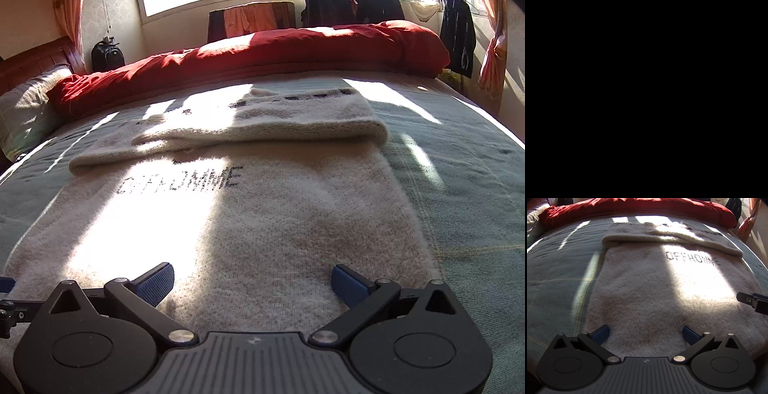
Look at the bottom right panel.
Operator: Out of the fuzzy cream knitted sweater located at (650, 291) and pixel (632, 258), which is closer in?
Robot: fuzzy cream knitted sweater located at (650, 291)
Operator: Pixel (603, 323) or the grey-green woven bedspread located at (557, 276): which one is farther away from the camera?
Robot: grey-green woven bedspread located at (557, 276)
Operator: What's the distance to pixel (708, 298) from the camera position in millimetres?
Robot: 179
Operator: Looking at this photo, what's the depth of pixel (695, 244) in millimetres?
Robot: 281
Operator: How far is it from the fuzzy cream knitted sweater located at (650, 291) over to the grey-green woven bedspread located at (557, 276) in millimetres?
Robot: 228
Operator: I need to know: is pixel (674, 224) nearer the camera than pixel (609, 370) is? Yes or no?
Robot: No.
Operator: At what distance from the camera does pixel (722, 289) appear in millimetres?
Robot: 193
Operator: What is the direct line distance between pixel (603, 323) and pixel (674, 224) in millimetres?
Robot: 402
